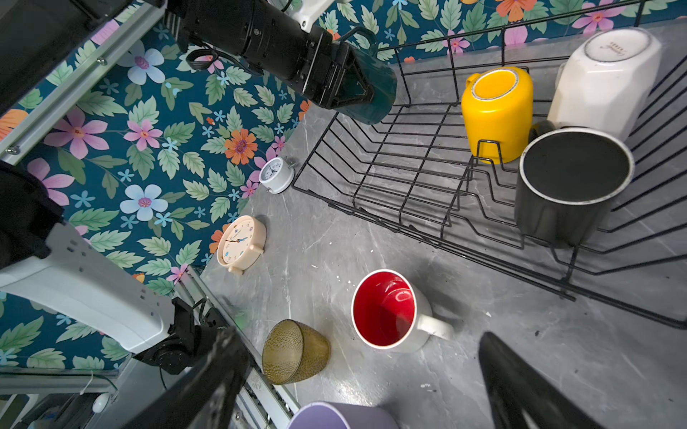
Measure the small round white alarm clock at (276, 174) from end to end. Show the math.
Physical size ≈ 8.7 cm
Opposite edges: (268, 191), (284, 159)
Size in pixels = √((284 - 268)² + (191 - 159)²) = 36 px
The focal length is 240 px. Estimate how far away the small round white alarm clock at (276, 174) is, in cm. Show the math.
Depth = focal length · physical size / size in pixels = 240 · 8.7 / 36 = 58.0 cm
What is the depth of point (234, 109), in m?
0.704
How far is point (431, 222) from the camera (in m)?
0.392
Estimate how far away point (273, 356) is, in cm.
32.8
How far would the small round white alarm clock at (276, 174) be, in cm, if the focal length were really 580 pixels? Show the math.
Depth = focal length · physical size / size in pixels = 580 · 8.7 / 36 = 140.2 cm
